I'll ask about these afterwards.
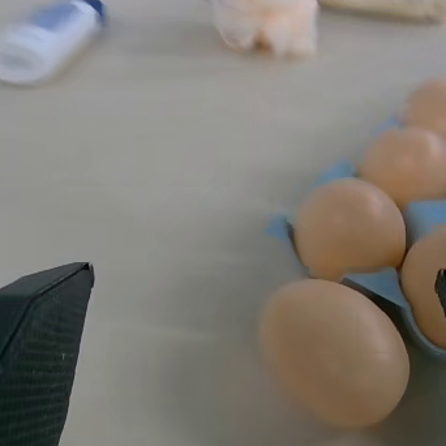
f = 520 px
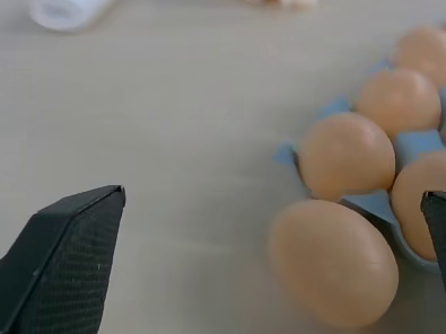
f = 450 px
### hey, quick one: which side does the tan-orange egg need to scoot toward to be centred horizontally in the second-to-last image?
left

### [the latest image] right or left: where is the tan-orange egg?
right

